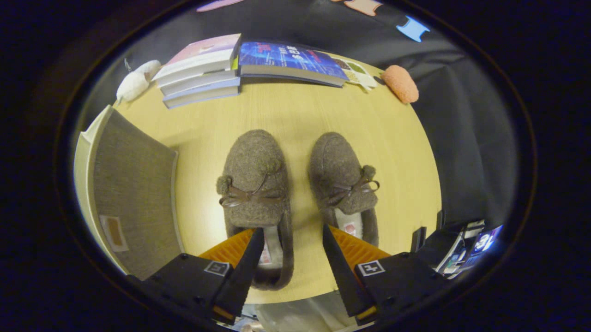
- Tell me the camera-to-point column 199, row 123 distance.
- 219 millimeters.
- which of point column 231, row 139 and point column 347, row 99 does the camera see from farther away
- Point column 347, row 99.
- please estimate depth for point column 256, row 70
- 221 millimeters.
